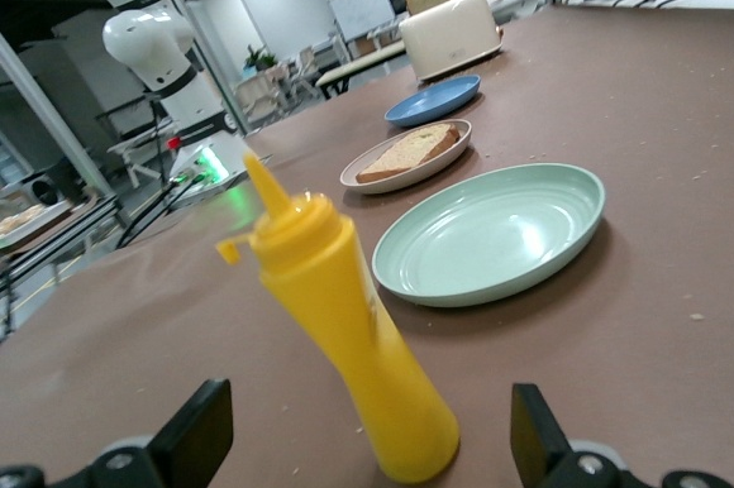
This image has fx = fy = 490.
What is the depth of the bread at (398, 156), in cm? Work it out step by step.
True size ≈ 15.9 cm
Edges: (357, 177), (456, 128)
Apparent size = √((456 − 357)² + (177 − 128)²) = 110 px
Distance = focal length × true size ÷ apparent size = 490 × 15.9 ÷ 110 = 70.8 cm
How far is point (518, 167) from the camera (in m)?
0.475
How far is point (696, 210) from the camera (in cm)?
35.1
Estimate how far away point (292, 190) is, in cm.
84.3
